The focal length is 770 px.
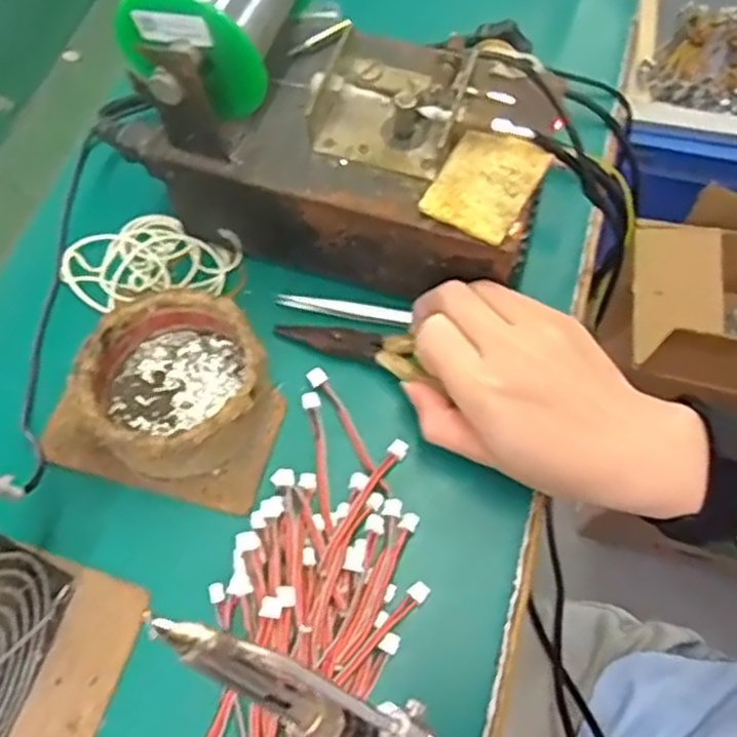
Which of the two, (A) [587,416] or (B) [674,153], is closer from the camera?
(A) [587,416]

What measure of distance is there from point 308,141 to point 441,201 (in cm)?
7.2

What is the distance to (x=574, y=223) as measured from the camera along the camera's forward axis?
1.436ft

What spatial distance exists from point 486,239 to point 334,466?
0.128 meters

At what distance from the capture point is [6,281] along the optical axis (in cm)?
42.9

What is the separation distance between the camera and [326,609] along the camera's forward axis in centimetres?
33.2

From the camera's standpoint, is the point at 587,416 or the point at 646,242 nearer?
the point at 587,416

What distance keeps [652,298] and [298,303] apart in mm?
582

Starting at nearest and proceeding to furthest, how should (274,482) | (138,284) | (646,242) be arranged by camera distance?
(274,482), (138,284), (646,242)

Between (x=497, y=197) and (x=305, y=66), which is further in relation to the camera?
(x=305, y=66)

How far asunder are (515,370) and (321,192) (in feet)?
0.403

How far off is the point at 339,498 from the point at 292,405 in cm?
5.4

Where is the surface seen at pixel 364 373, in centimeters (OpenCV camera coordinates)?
(-0.2, 0.2, 39.7)

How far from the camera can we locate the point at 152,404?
15.22 inches

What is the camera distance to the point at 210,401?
381mm

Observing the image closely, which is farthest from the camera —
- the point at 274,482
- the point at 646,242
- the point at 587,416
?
the point at 646,242

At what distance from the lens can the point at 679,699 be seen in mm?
450

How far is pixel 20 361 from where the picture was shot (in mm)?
405

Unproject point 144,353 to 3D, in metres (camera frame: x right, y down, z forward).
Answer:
(-0.115, -0.008, 0.396)

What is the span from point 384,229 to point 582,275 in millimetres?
128

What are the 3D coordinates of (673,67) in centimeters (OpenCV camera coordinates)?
(37.6, -37.1, 95.4)

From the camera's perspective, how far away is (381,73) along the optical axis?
1.252 ft

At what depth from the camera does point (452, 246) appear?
1.172ft
